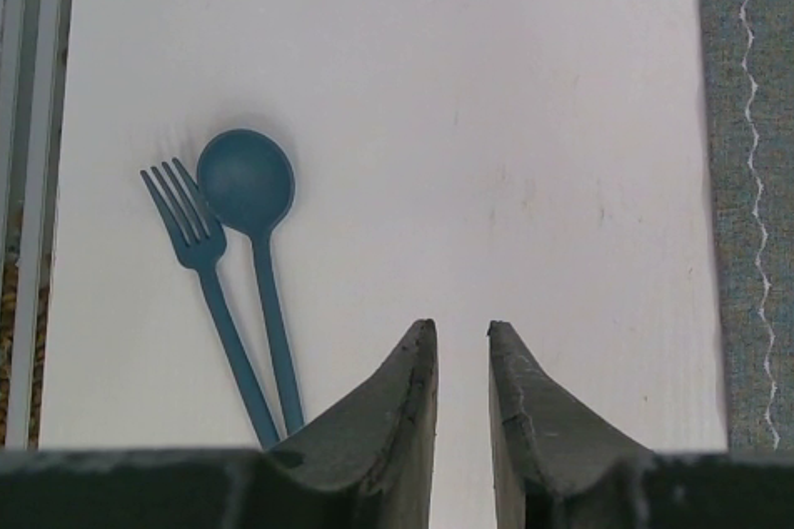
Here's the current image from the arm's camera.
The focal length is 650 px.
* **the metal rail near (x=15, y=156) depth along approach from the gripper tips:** 17.6 cm
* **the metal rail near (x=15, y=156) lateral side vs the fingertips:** Left
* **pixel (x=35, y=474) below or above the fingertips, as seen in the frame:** Below
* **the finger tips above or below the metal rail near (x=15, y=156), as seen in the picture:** Below
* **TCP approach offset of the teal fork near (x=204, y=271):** 9.9 cm
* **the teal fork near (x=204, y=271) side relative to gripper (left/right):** Left
